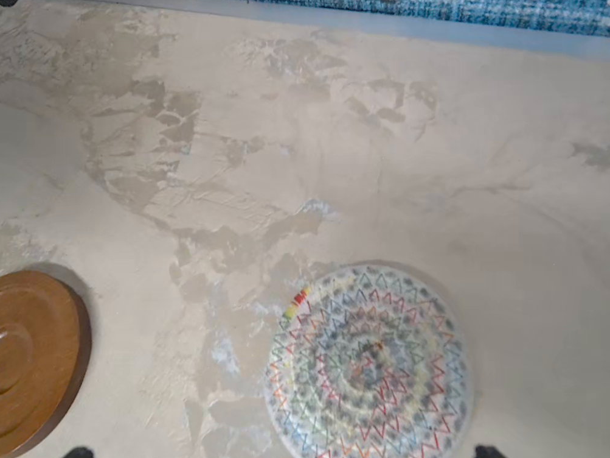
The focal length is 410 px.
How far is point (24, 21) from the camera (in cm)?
41.4
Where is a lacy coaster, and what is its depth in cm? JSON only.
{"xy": [368, 378], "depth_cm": 21.5}
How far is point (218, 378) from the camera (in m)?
0.232
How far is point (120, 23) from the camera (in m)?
0.380
